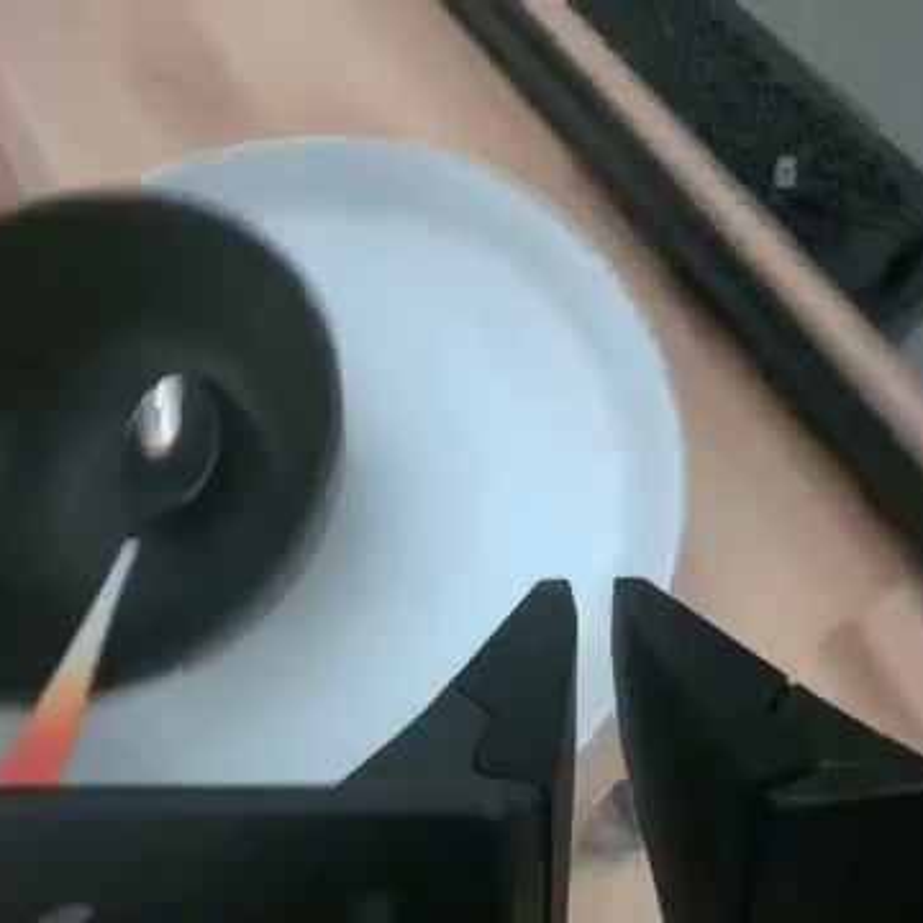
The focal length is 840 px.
The off-center distance of the plate at <514, 485> from the gripper centerline is 0.010 metres left.
The lateral shift required before the jaws line up with the spoon at <178, 414> is 0.123 metres left.
The distance from the camera to the spoon at <178, 414> is 0.279 metres.
The forward offset of the plate at <514, 485> from the gripper's fingertips along the gripper's pointing direction is 0.179 metres.
